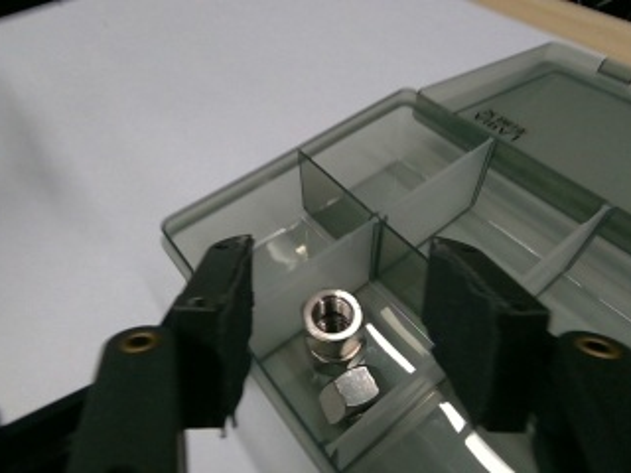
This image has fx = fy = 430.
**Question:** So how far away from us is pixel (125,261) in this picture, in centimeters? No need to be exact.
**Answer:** approximately 20 centimeters

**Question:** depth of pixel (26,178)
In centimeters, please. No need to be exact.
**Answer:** approximately 24 centimeters

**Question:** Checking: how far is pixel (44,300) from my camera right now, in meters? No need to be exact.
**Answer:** approximately 0.19 meters

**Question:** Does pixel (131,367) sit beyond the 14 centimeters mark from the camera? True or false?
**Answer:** false

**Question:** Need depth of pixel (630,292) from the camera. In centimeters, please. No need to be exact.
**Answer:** approximately 17 centimeters

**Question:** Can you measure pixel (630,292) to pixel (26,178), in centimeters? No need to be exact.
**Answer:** approximately 30 centimeters

